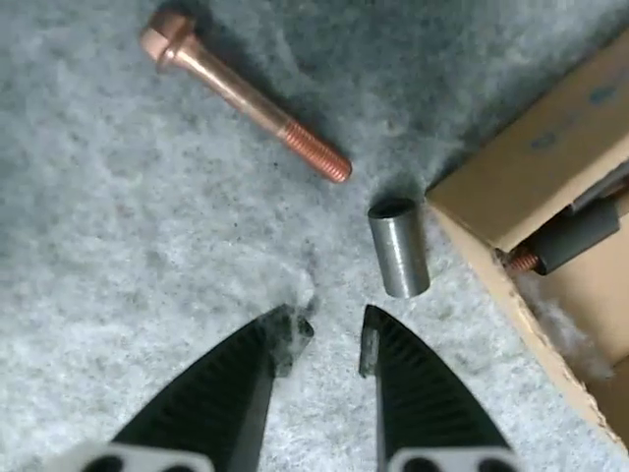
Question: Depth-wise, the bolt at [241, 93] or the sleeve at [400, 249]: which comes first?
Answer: The bolt.

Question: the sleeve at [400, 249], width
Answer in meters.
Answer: Approx. 0.018 meters.

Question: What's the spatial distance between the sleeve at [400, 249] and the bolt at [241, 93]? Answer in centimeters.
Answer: Approx. 7.6 centimeters.

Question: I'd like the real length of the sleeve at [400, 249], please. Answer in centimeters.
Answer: Approx. 3.9 centimeters.

